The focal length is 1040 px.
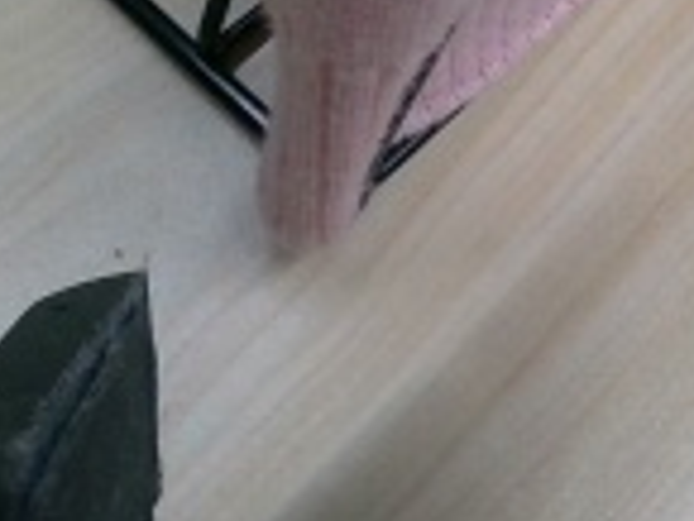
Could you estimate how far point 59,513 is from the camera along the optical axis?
0.245 feet

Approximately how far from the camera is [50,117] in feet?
0.546

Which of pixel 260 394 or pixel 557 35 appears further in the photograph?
pixel 557 35

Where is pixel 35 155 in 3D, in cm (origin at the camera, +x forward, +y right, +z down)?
(16.4, -4.9, -1.6)

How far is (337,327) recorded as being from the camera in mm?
158

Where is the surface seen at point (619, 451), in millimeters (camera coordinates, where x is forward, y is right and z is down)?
(153, 41, 29)

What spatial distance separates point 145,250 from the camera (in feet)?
0.526

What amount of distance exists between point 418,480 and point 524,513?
1.6 cm

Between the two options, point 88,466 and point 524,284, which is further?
point 524,284

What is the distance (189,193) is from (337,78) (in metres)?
0.058

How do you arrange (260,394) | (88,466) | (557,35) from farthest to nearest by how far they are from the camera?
(557,35), (260,394), (88,466)

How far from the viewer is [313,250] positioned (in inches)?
6.35

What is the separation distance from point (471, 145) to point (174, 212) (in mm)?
48

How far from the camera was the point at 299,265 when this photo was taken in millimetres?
161

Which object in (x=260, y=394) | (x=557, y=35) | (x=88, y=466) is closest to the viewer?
(x=88, y=466)

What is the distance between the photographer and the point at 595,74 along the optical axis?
17.3 centimetres

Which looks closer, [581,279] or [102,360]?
[102,360]

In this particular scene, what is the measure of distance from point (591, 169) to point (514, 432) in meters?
0.045

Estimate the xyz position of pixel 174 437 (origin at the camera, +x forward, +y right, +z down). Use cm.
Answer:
(15.2, -2.5, 2.6)

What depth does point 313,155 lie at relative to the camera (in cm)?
12.7

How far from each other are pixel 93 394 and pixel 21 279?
0.081 m

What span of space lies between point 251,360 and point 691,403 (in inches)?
2.63

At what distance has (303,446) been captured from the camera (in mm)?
152
